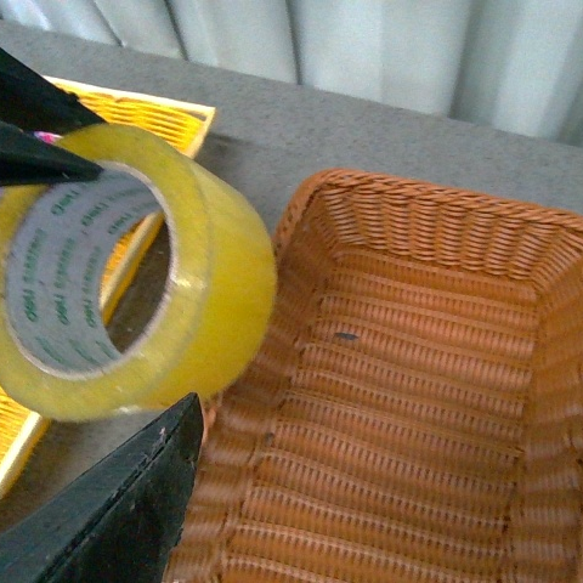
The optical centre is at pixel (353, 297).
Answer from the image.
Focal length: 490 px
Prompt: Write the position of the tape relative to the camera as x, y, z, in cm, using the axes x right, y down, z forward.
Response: (-12.7, -2.4, 20.1)

